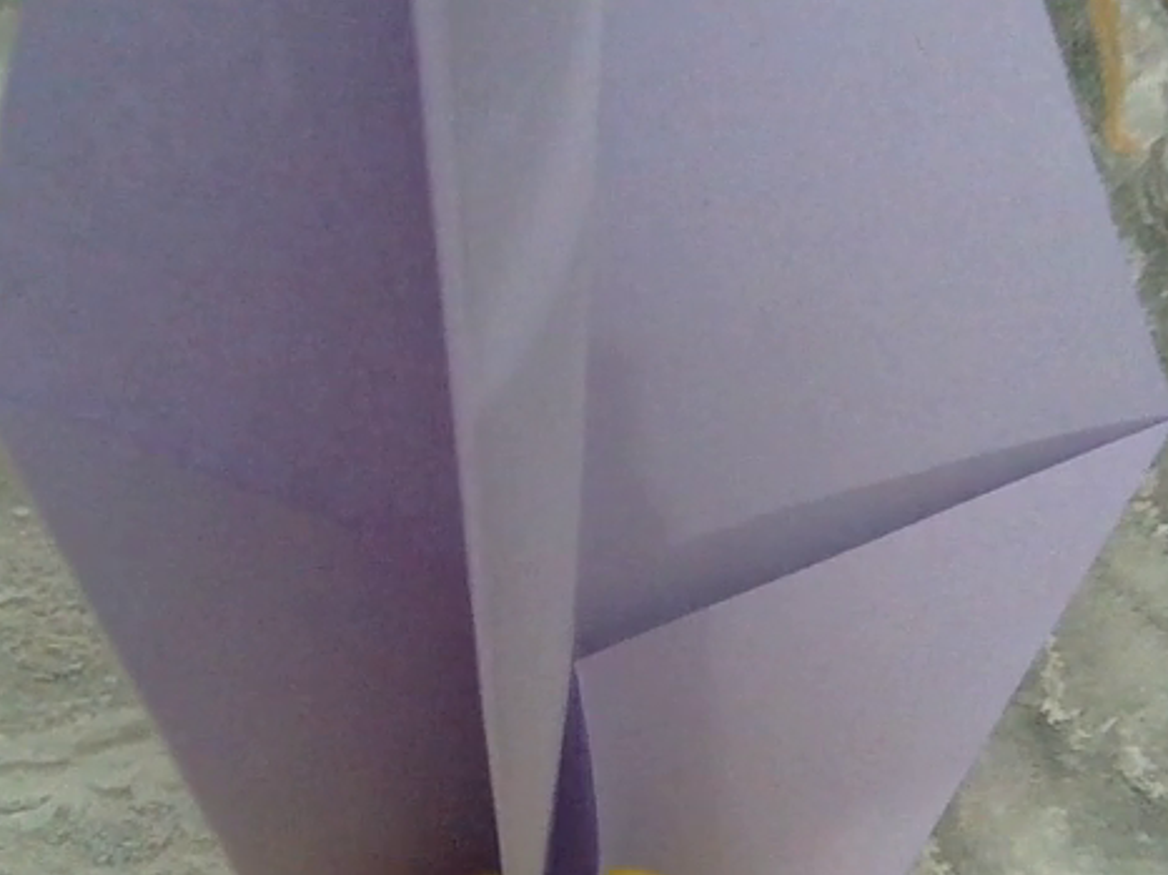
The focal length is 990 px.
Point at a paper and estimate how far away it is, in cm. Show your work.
Location: (492, 329)
Endpoints: (63, 551), (1094, 551)
Apparent size = 1094 − 63 = 1031 px
Real size ≈ 10.0 cm
Depth = focal length × real size ÷ apparent size = 990 × 10.0 ÷ 1031 = 9.6 cm
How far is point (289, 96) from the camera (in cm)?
8.6
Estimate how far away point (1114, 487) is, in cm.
9.0
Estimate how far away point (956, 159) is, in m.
0.09
